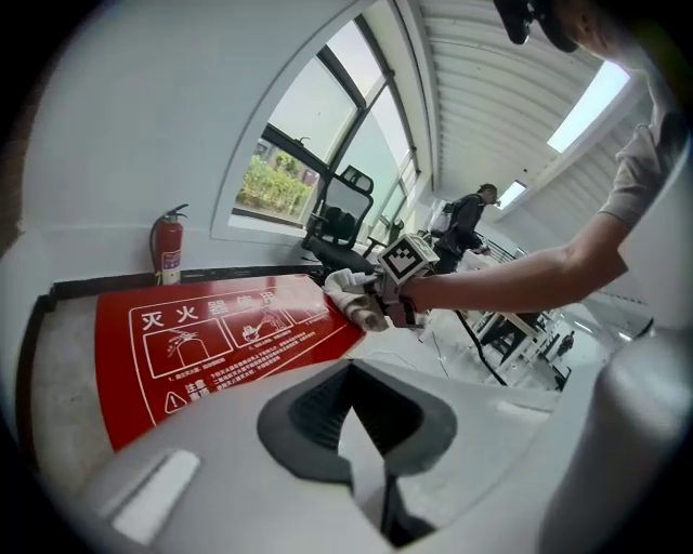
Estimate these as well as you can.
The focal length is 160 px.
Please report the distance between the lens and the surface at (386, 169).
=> approx. 2.354 meters
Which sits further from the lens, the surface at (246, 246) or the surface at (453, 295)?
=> the surface at (246, 246)
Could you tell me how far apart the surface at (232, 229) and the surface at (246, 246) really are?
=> approx. 0.162 meters
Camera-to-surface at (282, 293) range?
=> approx. 0.275 meters
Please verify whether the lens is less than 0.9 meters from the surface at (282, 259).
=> no
